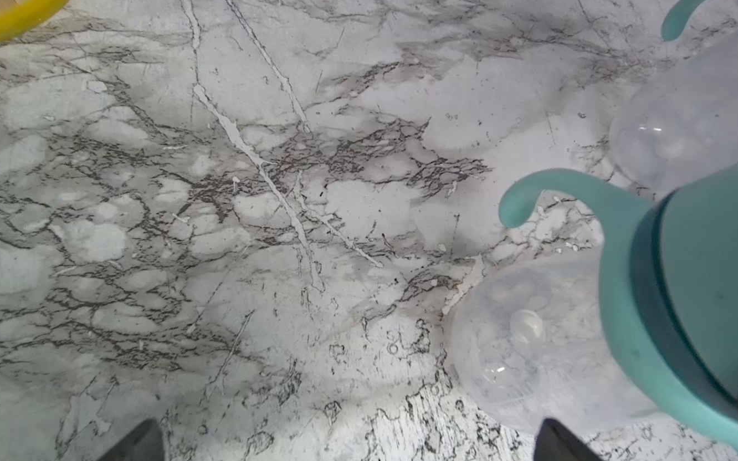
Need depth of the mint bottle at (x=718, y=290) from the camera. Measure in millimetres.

Maybe 93 mm.

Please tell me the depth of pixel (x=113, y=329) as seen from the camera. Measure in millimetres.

About 172 mm from the camera.

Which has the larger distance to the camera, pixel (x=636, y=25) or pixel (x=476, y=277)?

Farther: pixel (x=636, y=25)

